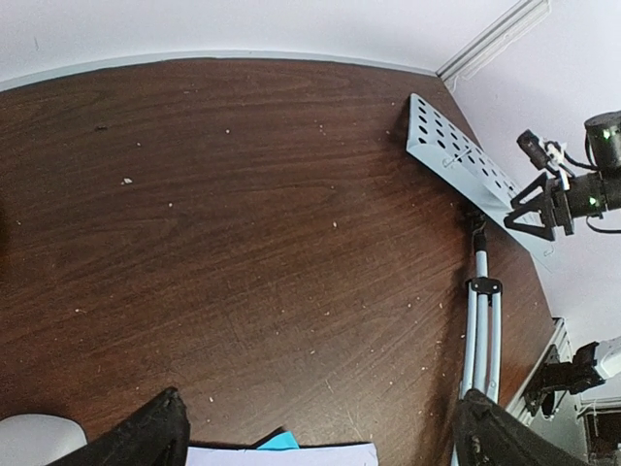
Tell me the distance from the viewpoint to point <545, 99>.
58.5 cm
Tell me how far into the scene point <448, 325> sits, measured from the camera.
45.8 cm
Give an estimate of the distance between point <545, 99> and point <251, 13>.
65.7 cm
Give the depth of point <387, 121> relative to the camera.
54.2 cm
Range to point <251, 13>?
38.4 cm
Estimate how far point <387, 121> lies from point <556, 327> in the physical scene.
65.5 cm
